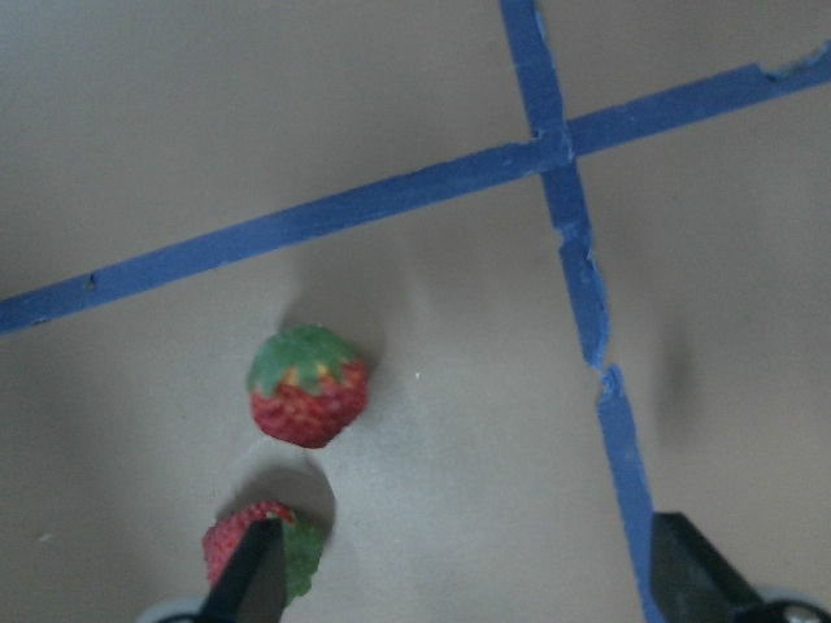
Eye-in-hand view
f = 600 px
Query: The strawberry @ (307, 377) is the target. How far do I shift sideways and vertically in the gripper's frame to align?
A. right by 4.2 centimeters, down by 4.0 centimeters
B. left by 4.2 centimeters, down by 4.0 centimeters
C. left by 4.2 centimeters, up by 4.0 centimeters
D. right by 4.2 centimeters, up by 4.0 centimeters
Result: C
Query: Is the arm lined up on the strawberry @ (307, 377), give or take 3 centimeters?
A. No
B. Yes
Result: A
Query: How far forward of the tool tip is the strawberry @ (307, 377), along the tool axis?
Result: 0.6 centimeters
